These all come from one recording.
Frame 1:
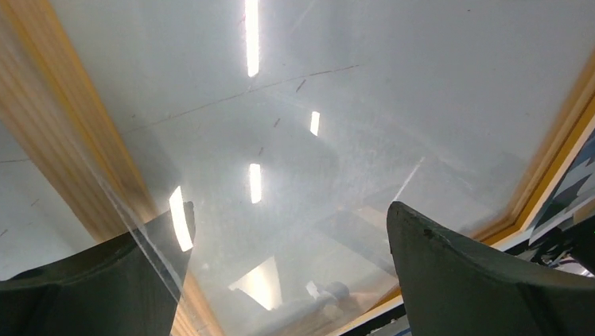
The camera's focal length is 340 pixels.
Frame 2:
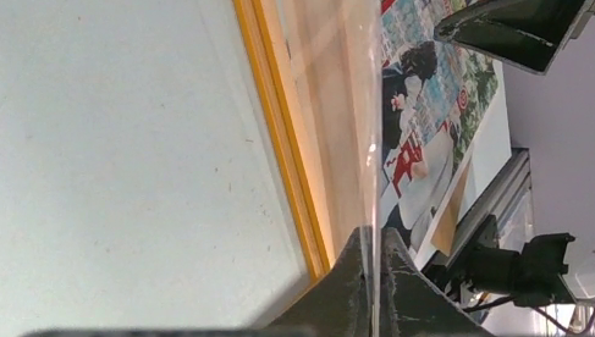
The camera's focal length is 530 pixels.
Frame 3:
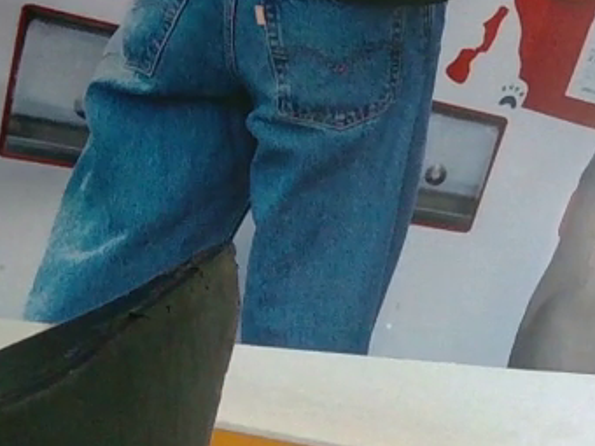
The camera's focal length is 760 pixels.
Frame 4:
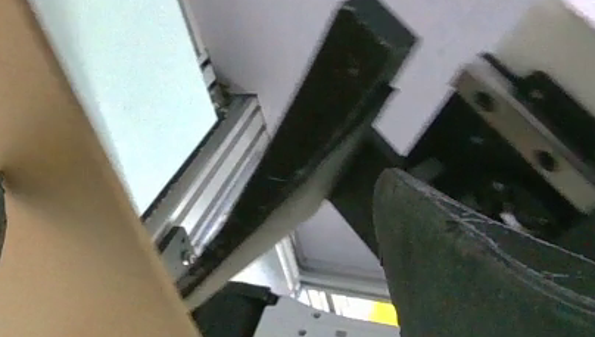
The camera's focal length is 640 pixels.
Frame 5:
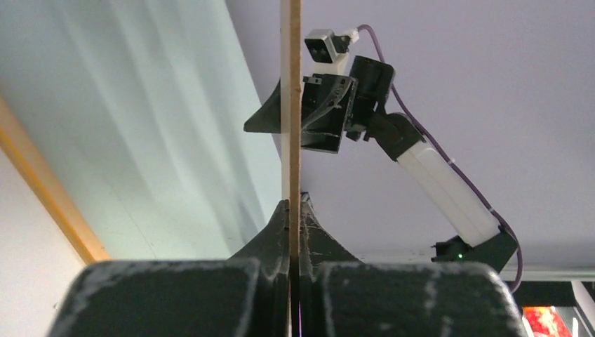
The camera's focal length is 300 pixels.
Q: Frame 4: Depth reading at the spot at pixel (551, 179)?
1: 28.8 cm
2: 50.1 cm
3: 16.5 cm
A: 3: 16.5 cm
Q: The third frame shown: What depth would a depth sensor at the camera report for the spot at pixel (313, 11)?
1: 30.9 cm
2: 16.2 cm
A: 2: 16.2 cm
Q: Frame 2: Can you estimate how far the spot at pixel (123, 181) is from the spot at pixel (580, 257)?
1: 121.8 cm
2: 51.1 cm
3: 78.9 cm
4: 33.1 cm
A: 2: 51.1 cm
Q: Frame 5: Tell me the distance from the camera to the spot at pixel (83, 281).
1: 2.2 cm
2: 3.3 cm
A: 2: 3.3 cm
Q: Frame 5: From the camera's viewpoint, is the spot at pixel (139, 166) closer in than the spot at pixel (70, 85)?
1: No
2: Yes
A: 1: No
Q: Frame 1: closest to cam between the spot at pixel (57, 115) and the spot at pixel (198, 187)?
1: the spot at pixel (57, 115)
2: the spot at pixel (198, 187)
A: 1: the spot at pixel (57, 115)
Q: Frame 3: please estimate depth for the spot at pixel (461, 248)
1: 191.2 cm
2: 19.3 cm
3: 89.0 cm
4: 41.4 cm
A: 2: 19.3 cm
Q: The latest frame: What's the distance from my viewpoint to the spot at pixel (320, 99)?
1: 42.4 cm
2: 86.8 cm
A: 1: 42.4 cm
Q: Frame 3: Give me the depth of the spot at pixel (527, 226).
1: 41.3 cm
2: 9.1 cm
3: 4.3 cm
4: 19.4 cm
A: 4: 19.4 cm
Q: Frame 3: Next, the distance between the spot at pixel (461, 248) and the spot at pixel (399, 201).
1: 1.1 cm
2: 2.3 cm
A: 2: 2.3 cm
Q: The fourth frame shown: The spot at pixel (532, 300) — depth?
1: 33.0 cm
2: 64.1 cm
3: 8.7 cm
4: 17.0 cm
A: 3: 8.7 cm
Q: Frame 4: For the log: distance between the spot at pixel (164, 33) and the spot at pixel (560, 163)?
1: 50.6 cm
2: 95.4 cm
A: 1: 50.6 cm
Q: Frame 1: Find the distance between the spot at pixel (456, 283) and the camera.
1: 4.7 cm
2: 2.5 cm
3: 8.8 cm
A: 3: 8.8 cm
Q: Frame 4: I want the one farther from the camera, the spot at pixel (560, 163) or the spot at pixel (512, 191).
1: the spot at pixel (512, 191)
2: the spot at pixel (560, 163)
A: 1: the spot at pixel (512, 191)
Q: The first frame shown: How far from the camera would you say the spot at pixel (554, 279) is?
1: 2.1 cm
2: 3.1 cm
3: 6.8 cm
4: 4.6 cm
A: 3: 6.8 cm
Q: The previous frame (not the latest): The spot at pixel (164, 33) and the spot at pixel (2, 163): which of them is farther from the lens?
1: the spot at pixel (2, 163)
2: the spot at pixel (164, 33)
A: 2: the spot at pixel (164, 33)
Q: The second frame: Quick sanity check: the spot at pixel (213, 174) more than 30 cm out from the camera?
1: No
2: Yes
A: 2: Yes
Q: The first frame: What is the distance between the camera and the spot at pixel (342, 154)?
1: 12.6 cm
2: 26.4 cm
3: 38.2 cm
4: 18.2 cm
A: 4: 18.2 cm
